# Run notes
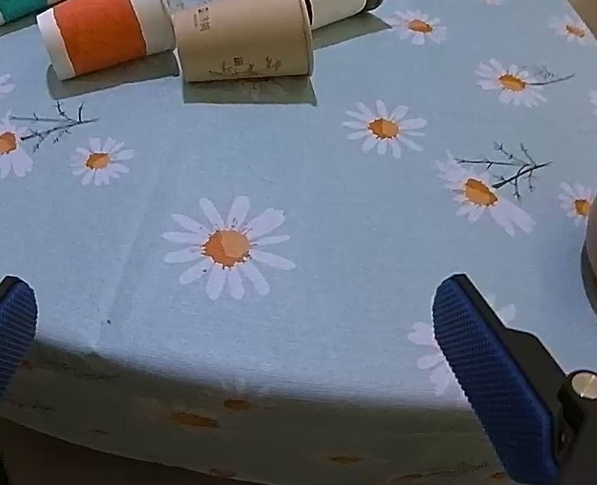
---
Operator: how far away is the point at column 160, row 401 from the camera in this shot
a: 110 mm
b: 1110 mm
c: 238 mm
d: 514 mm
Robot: c
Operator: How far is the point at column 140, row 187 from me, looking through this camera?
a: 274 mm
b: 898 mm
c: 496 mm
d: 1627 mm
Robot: a
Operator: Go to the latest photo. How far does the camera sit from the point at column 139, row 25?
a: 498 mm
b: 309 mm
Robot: b
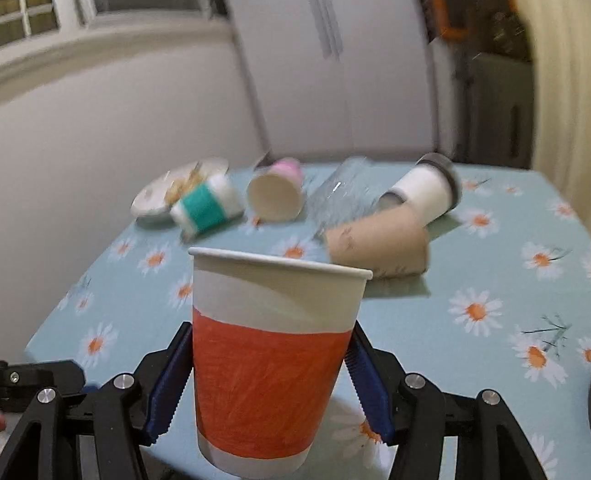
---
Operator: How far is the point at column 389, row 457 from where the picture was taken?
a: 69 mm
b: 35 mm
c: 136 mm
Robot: c
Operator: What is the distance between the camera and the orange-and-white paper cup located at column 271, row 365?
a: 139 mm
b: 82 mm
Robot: b
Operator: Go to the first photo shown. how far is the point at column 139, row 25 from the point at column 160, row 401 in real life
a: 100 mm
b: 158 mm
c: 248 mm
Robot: c
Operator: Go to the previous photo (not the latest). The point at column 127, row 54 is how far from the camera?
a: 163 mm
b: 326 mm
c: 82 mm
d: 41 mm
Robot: b
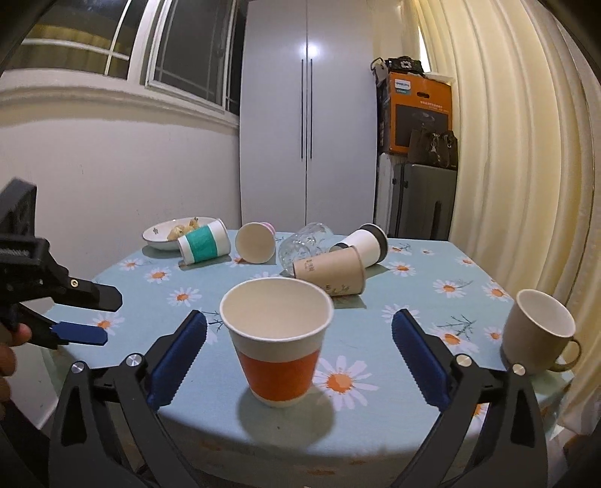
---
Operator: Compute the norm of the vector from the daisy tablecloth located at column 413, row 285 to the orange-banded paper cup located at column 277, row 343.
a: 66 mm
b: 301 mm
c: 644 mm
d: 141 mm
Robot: b
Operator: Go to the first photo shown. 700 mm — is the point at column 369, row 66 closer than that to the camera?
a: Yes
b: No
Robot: a
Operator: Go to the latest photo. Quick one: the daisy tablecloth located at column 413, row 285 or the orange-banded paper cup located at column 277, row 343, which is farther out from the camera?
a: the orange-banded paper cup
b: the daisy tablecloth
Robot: b
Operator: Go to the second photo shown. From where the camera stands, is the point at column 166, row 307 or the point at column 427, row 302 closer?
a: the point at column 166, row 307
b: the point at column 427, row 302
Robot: b
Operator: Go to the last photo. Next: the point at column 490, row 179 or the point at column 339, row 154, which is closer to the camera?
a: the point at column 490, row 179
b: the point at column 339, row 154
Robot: a
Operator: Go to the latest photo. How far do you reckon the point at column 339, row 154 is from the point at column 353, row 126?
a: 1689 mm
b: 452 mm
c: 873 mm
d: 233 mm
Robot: d
